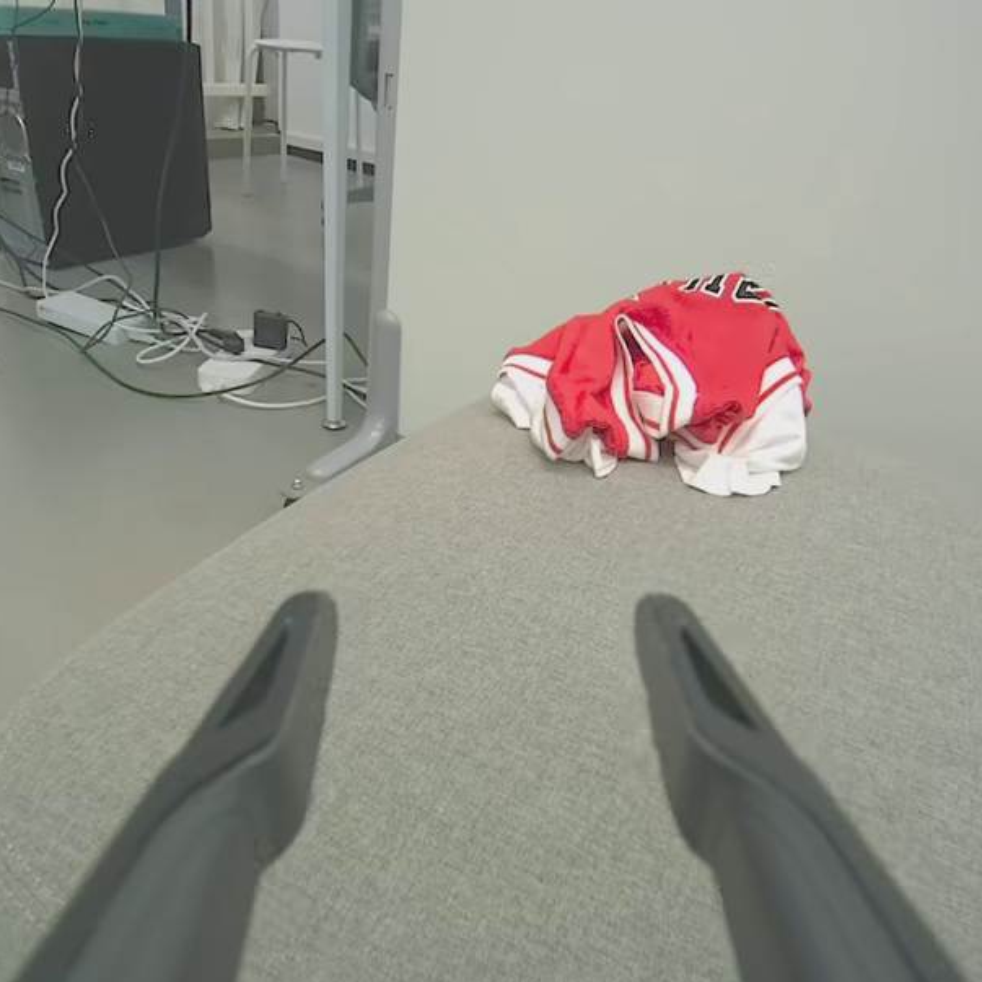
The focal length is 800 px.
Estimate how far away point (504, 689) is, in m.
0.284
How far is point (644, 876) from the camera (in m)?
0.231
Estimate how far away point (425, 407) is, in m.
1.058
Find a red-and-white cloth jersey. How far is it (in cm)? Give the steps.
Position in the image: (678, 363)
Opposite edges: (495, 384), (808, 384)
Size in the image = 808 - 495 = 313 px
Physical size: about 18.8 cm
Distance from the camera = focal length * physical size / size in the image = 800 * 18.8 / 313 = 48.1 cm
